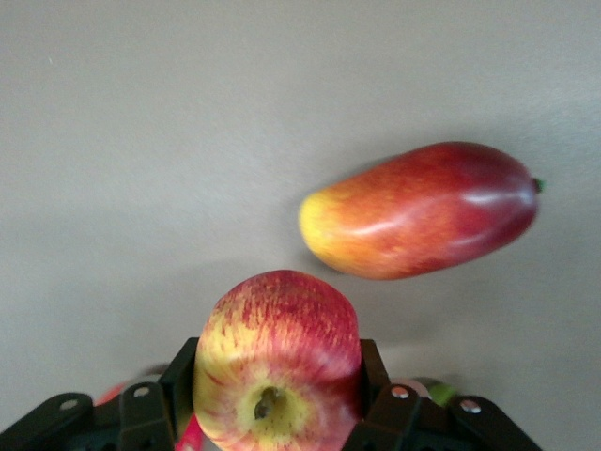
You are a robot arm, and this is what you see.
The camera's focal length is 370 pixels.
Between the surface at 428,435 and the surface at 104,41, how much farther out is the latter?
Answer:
around 13.6 cm
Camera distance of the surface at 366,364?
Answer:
around 13.4 cm
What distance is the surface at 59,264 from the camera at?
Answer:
around 26.9 cm
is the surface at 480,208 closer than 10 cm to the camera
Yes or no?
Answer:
no
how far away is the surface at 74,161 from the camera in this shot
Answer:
around 25.5 cm
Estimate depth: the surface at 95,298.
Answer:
around 26.9 cm
